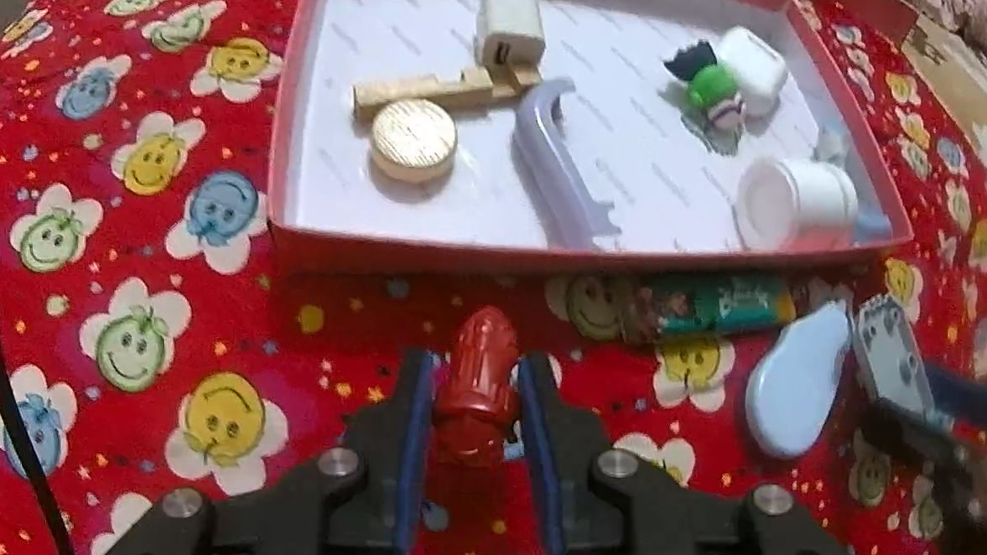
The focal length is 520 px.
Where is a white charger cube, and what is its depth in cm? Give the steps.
Position in the image: (511, 36)
Edges: (476, 29), (542, 29)
Span in the image = 542 - 476 = 66 px
Physical span ≈ 2.6 cm
Distance from the camera = focal length × physical span / span in the image = 520 × 2.6 / 66 = 20.5 cm
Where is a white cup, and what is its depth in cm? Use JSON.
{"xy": [791, 202], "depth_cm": 16.5}
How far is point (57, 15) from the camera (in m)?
0.222
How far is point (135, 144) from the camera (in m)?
0.173
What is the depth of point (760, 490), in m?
0.066
